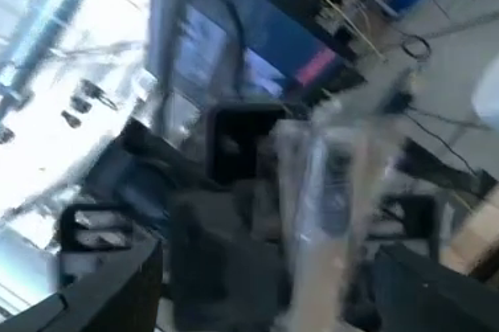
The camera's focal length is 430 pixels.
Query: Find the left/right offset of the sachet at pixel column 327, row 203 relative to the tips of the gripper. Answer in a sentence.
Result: I'd say 0.014 metres to the right.
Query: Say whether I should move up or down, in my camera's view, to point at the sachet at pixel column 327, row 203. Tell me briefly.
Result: Up from the camera's view.
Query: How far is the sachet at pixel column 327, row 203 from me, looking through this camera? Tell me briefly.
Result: Close to 0.102 metres.
